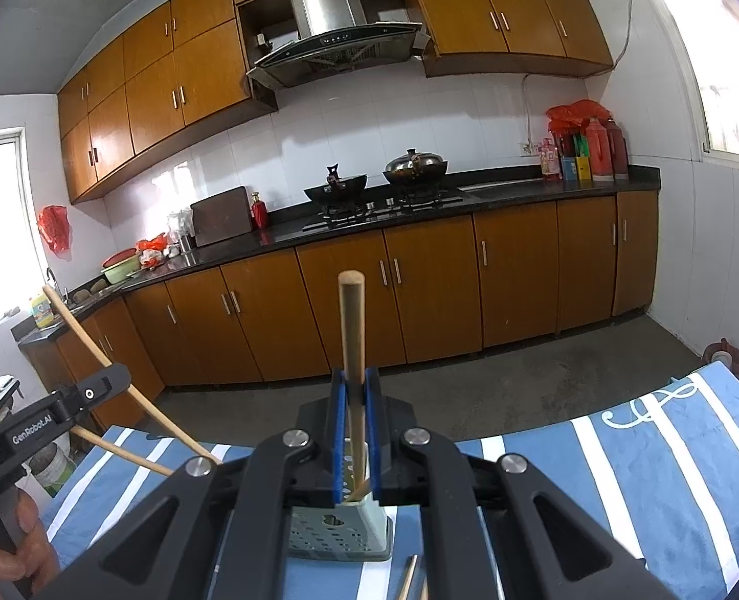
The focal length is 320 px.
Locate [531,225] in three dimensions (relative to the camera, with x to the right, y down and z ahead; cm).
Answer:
(70.3, -31.9, 120.5)

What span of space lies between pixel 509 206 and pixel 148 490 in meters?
1.430

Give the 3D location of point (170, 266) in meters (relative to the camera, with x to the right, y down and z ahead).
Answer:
(-1.119, -0.190, 1.509)

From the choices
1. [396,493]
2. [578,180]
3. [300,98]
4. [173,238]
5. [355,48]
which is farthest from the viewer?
[173,238]

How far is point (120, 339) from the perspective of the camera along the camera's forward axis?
135.1 centimetres

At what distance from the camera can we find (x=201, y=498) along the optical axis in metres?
0.052

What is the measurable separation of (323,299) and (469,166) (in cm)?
112.2

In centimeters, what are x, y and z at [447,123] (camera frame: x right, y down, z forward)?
(45.4, -99.6, 154.7)

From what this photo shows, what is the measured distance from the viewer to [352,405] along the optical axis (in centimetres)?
11.5

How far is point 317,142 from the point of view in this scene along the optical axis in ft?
5.312

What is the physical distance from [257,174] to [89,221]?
4.745 feet

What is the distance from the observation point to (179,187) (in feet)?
5.671

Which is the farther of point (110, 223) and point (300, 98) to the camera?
point (110, 223)

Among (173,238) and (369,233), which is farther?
(173,238)

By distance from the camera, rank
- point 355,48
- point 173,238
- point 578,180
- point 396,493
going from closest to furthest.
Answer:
1. point 396,493
2. point 355,48
3. point 578,180
4. point 173,238

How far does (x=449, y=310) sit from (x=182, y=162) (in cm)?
186.9

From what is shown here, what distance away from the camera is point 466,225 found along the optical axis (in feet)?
4.018

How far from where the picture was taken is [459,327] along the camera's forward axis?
4.633 ft

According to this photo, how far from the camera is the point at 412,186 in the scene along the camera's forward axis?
1.402 meters

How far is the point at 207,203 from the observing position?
1715mm

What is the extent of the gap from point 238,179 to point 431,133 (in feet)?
3.871

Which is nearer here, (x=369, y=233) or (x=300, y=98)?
(x=369, y=233)

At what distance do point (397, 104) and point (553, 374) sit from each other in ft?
5.306
